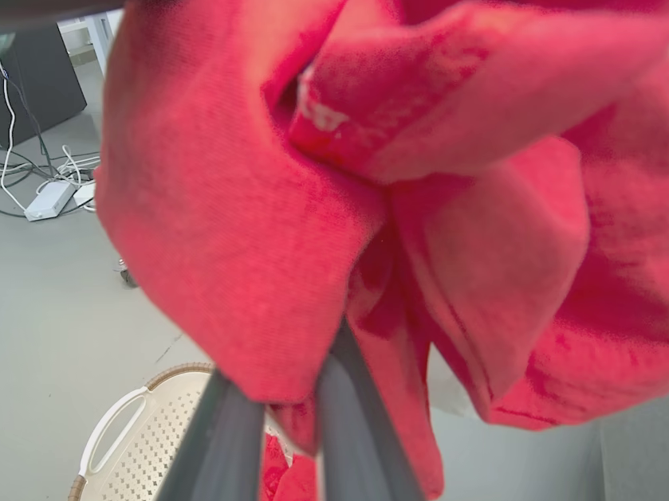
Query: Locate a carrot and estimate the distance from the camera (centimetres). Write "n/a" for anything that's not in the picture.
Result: n/a
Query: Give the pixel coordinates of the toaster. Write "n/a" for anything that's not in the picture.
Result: n/a
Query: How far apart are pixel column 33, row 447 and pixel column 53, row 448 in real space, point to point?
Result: 3.2cm
